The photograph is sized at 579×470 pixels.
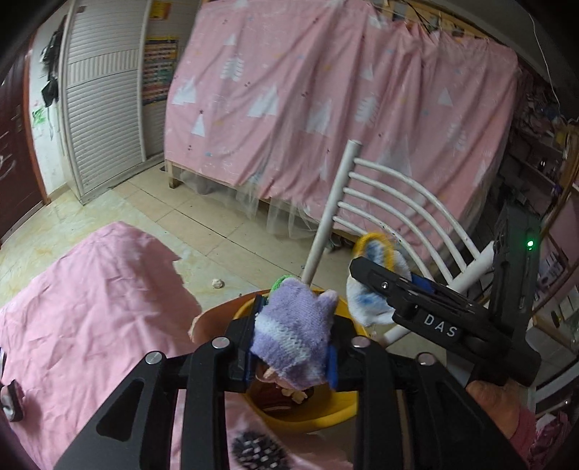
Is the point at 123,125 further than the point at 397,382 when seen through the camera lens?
Yes

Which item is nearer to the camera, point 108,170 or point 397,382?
point 397,382

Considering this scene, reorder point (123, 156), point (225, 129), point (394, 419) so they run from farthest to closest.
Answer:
point (123, 156), point (225, 129), point (394, 419)

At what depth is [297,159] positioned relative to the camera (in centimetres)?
113.0

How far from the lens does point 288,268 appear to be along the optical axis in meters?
1.239

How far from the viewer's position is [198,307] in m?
0.420

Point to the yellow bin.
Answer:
(308,416)

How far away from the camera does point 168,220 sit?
1.330 m

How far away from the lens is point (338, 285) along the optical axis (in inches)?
47.52

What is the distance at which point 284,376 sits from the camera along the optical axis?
76mm

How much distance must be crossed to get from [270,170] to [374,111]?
0.637 m

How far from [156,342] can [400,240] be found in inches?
16.57

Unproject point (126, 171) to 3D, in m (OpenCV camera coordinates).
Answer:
(-1.506, -0.688, 1.548)

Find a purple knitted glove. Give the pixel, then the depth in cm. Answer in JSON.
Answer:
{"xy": [293, 333], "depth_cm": 8.3}

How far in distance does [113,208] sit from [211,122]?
3.346ft

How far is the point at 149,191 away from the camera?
151.3cm

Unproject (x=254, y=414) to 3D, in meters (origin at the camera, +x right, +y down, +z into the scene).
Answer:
(-0.033, 0.151, 0.157)

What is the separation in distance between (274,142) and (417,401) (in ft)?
3.966

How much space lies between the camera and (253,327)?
89 mm
